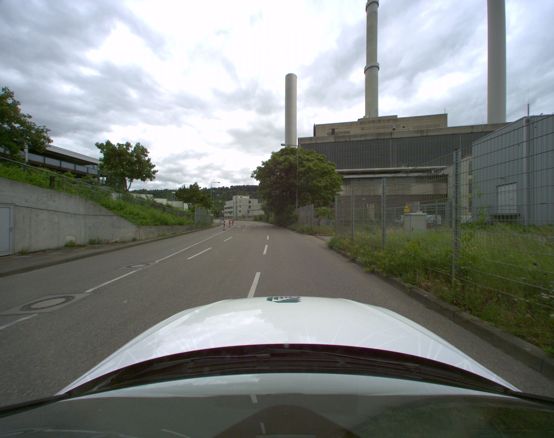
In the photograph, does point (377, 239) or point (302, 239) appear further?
point (302, 239)

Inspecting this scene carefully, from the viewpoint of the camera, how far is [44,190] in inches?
374

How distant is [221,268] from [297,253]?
12.2 ft

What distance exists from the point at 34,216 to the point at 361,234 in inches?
549

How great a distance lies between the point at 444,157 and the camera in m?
3.96

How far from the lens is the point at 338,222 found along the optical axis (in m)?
10.8

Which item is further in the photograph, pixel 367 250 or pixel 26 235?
pixel 26 235

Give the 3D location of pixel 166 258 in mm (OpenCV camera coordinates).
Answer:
(-4752, 1659, 8626)

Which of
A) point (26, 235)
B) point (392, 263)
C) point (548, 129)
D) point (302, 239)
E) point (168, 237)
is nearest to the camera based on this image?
point (548, 129)

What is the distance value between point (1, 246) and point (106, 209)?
16.8 ft

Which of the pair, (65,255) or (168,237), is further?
(168,237)

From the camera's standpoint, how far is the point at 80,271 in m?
6.63

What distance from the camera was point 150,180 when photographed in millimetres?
22209

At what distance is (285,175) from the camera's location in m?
31.2

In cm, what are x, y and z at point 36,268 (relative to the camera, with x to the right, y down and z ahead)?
(-807, 164, 685)

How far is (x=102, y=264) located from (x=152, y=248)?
13.6 feet

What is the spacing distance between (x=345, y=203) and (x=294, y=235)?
9.03 meters

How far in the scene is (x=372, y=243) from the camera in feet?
23.4

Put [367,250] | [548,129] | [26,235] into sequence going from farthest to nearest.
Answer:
[26,235] → [367,250] → [548,129]

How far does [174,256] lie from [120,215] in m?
7.50

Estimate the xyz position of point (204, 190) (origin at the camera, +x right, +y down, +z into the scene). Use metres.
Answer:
(-19.20, -6.69, 51.99)

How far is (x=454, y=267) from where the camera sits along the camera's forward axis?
367 centimetres

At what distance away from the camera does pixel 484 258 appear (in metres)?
3.29
